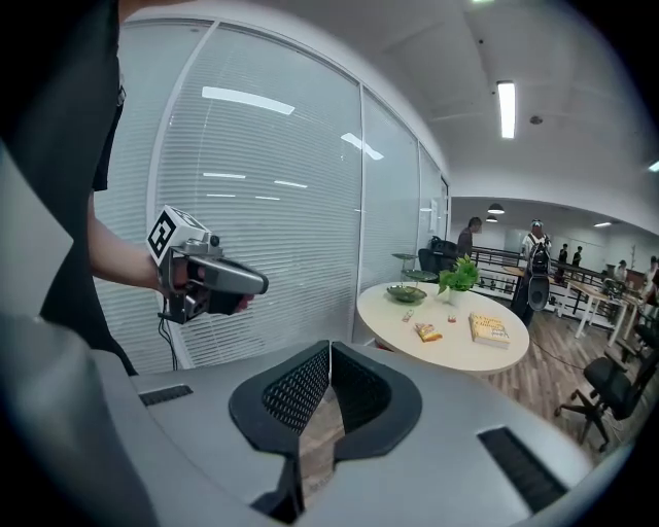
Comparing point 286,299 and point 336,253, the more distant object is point 336,253.
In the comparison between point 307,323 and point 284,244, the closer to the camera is point 284,244.
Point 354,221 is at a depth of 1.004 m.
